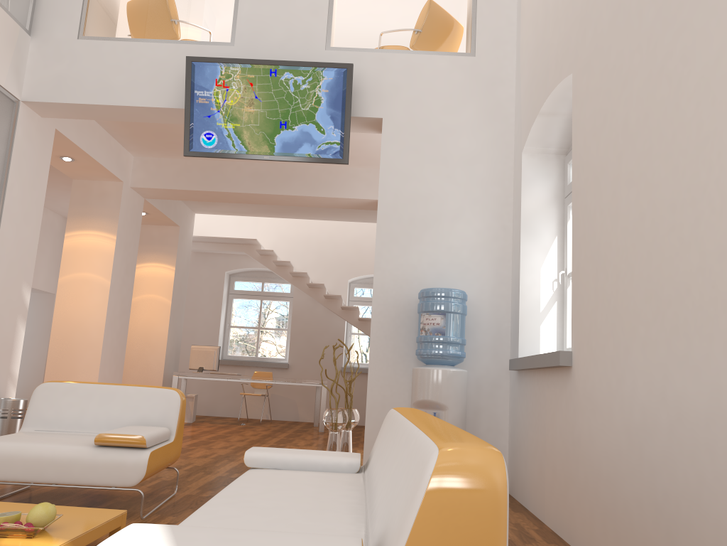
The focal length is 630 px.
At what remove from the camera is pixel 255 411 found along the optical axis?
1126cm

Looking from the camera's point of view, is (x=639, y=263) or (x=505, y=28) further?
(x=505, y=28)

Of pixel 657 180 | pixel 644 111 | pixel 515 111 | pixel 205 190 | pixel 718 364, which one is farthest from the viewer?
pixel 205 190

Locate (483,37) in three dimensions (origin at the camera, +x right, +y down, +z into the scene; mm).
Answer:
(1048, -2049, 5481)

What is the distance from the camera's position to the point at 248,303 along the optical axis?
540 inches

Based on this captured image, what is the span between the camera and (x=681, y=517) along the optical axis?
211cm

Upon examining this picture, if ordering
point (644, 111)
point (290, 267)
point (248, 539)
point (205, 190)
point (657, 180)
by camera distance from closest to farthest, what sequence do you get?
point (248, 539)
point (657, 180)
point (644, 111)
point (205, 190)
point (290, 267)

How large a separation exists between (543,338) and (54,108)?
4.62 m

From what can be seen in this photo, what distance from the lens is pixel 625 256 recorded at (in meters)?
2.73

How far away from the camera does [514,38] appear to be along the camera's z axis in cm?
547

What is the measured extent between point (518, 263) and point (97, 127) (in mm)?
4859

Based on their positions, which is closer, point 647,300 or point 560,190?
point 647,300

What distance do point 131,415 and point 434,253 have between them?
8.55 feet

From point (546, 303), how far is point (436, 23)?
2643mm

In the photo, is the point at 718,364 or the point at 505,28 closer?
the point at 718,364

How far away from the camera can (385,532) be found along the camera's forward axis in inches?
56.0

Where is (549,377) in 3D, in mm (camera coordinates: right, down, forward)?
(1130, 635, 3817)

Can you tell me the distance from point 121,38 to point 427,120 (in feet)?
9.17

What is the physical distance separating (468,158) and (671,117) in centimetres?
298

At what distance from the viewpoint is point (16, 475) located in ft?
10.4

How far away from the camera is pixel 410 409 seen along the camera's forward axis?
2799 mm

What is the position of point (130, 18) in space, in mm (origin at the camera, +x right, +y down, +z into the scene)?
(-2078, -2268, 5610)

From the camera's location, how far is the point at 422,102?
5.39m
